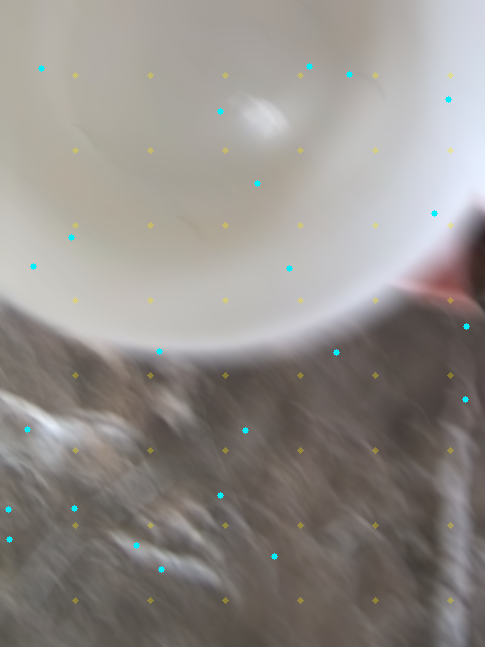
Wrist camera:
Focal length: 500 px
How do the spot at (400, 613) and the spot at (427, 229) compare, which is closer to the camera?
spot at (427, 229)
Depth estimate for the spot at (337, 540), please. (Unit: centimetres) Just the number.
23.6
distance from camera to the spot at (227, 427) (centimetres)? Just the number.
20.7
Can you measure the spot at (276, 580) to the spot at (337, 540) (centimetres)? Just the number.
3.0
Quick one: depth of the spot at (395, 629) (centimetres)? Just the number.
26.1
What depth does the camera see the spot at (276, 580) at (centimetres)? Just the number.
24.6
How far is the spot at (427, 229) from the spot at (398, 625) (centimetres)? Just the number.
22.9
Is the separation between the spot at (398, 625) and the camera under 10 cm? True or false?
false
